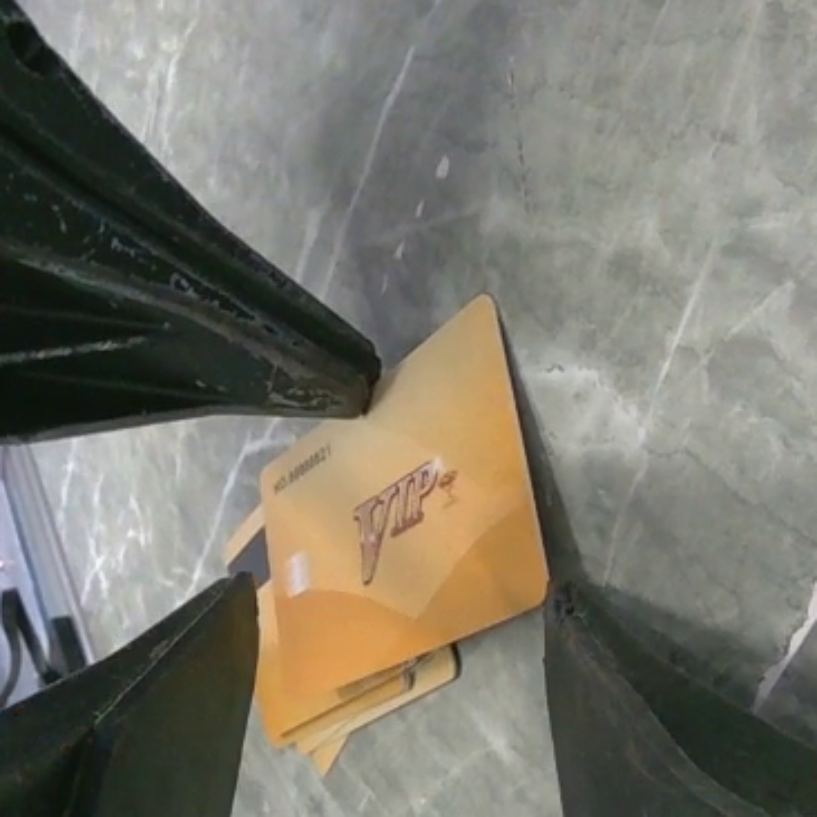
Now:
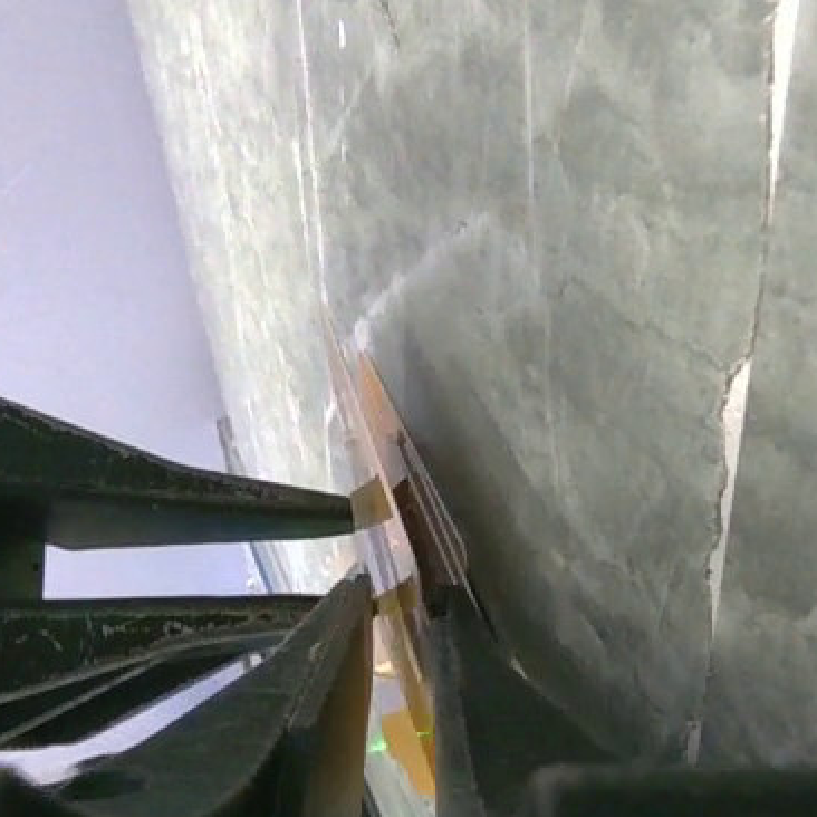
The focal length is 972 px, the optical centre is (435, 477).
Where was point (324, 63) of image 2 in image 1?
[403, 176]
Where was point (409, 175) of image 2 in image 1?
[497, 306]
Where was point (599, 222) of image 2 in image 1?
[734, 424]
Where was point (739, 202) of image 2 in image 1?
out of view
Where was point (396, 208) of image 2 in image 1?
[463, 322]
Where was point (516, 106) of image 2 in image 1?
[668, 316]
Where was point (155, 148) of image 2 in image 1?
hidden
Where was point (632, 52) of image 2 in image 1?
[813, 337]
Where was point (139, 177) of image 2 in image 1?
out of view
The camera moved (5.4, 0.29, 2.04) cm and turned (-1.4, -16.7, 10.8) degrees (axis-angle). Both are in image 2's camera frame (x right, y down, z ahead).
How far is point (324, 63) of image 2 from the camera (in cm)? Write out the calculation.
Match in image 1: (403, 176)
Lens distortion: small
With the camera's turn undone = (403, 176) rotated by (1.4, 16.7, -10.8) degrees = (630, 126)
Disparity in x = 630 - 324 = 306 px
Pixels from centre = 630 - 435 = 195 px
Depth = (focal length * move right - pixels from centre * move ahead) / disparity = (972 * 5.4 - 195 * 2.04) / 306 = (5248.8 - 397.8) / 306 = 4851 / 306 = 15.9 cm
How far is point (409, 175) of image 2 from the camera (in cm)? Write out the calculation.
Match in image 1: (497, 306)
Lens distortion: small
With the camera's turn undone = (497, 306) rotated by (1.4, 16.7, -10.8) degrees = (756, 233)
Disparity in x = 756 - 409 = 347 px
Pixels from centre = 756 - 435 = 321 px
Depth = (focal length * move right - pixels from centre * move ahead) / disparity = (972 * 5.4 - 321 * 2.04) / 347 = (5248.8 - 654.84) / 347 = 4593.96 / 347 = 13.2 cm
